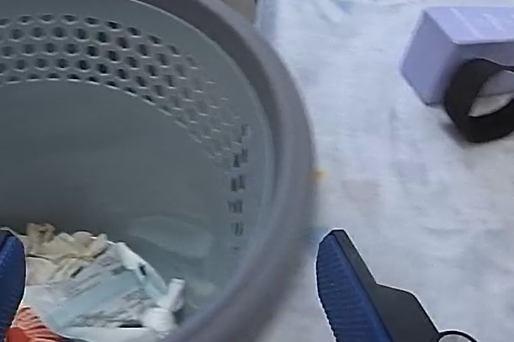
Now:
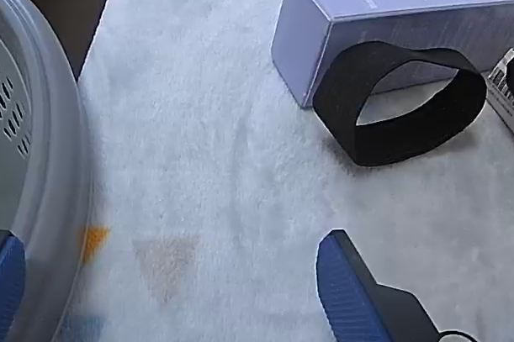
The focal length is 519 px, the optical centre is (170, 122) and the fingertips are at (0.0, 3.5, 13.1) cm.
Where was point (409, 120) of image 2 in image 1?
[498, 114]
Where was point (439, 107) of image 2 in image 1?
out of view
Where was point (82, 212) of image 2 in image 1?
[311, 157]
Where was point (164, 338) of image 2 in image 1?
[370, 241]
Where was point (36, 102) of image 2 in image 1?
[275, 83]
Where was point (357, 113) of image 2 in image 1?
[469, 107]
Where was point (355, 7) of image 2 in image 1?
[468, 35]
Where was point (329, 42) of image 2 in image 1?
[454, 58]
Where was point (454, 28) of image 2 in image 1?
out of view
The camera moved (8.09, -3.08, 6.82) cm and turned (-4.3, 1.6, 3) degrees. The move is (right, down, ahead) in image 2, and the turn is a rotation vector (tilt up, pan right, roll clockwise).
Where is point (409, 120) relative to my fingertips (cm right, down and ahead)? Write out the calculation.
In image 1: (498, 114)
Lens distortion: too large to triangulate
Depth by eye ≈ 18.4 cm
Right of the camera ≈ 9.1 cm
Down from the camera ≈ -0.1 cm
From the fingertips = (right, down, depth) − fingertips = (9.1, -0.1, 18.4) − (0.0, 3.5, 13.1) = (9.1, -3.6, 5.3) cm
Between the fingers? no
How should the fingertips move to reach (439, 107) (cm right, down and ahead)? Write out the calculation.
In image 1: out of view, so can't triangulate
Depth by eye ≈ 18.2 cm
Right of the camera ≈ 10.4 cm
Down from the camera ≈ -0.6 cm
From the fingertips = (right, down, depth) − fingertips = (10.4, -0.6, 18.2) − (0.0, 3.5, 13.1) = (10.4, -4.1, 5.1) cm
Between the fingers? no
